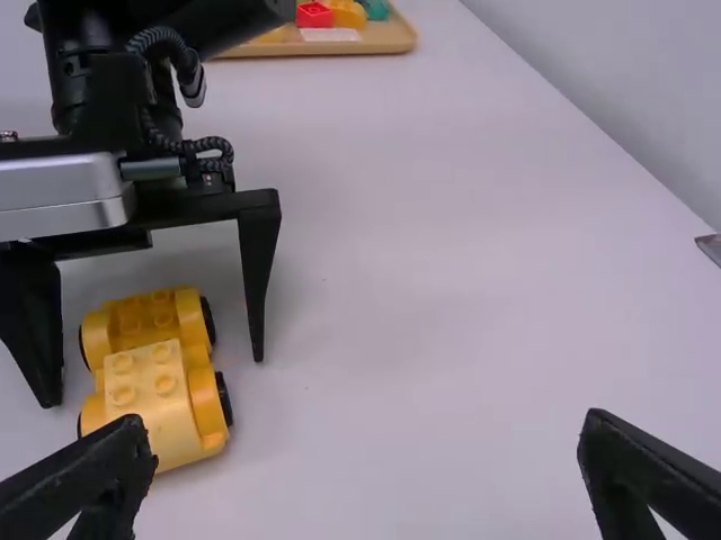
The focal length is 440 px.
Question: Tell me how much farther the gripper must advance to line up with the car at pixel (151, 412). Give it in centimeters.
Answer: 6.6 cm

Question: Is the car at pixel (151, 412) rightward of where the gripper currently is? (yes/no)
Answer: no

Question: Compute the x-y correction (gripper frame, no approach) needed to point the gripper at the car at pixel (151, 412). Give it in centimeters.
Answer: left 8.7 cm and down 5.6 cm

